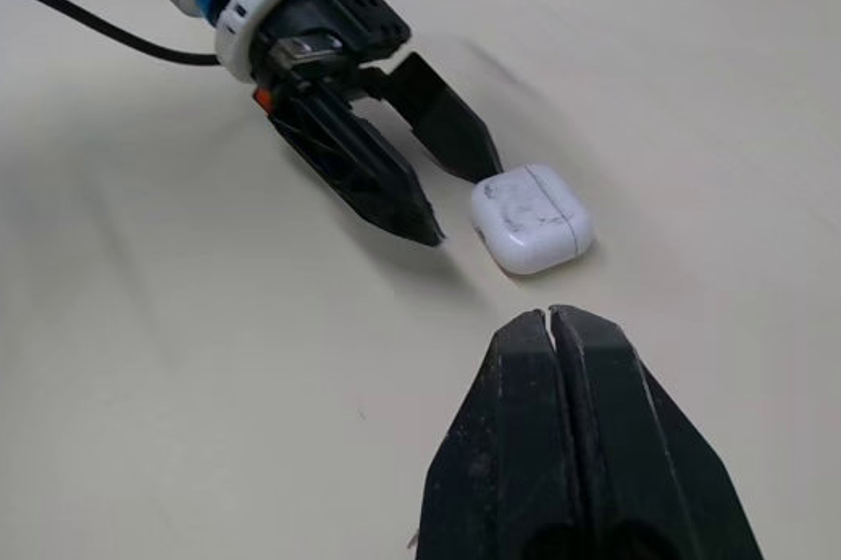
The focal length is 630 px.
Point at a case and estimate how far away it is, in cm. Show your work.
Location: (533, 217)
Endpoints: (482, 238), (578, 200)
Size in pixels = sqrt((578 - 482)^2 + (238 - 200)^2) = 103 px
Physical size ≈ 4.4 cm
Depth = focal length * physical size / size in pixels = 630 * 4.4 / 103 = 26.9 cm
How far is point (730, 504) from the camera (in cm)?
6.2
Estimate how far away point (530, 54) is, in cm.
36.2
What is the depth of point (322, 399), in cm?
22.2
